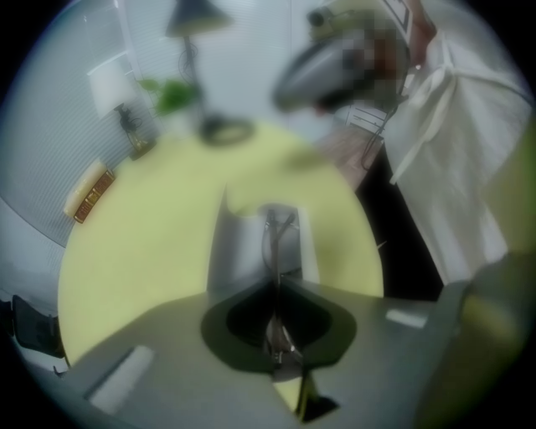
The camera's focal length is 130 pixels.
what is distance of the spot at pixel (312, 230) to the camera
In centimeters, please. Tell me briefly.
14.8 centimeters or so.

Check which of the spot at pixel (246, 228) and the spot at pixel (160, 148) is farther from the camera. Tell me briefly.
The spot at pixel (160, 148), by depth.

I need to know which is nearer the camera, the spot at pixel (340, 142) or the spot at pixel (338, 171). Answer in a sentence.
The closer one is the spot at pixel (338, 171).

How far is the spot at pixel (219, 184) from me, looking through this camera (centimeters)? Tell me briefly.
Estimated at 19.8 centimeters.

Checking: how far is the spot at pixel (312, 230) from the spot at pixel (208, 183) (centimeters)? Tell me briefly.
Looks like 18.3 centimeters.

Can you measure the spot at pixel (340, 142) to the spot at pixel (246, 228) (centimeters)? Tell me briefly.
Around 237.5 centimeters, point to point.

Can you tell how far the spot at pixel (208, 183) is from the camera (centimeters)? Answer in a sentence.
That's 20.3 centimeters.

